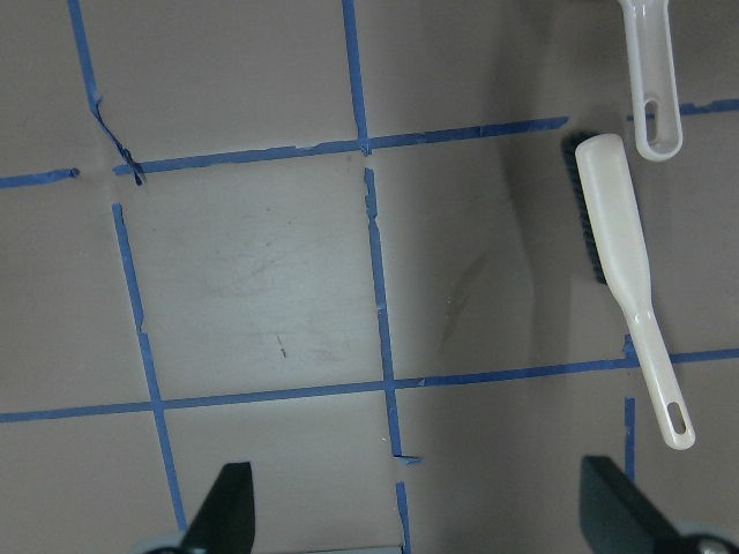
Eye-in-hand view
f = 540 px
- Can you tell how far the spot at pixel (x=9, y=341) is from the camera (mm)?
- Roughly 535mm.
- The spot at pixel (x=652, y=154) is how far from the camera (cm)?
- Roughly 39.7cm.
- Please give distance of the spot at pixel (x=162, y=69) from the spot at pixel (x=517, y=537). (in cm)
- Roughly 59.0cm.
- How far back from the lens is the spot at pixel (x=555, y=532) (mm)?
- Roughly 581mm.
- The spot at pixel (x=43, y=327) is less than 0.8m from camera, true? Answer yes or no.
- Yes.
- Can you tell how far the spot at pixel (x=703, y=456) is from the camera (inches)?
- Roughly 22.0in.
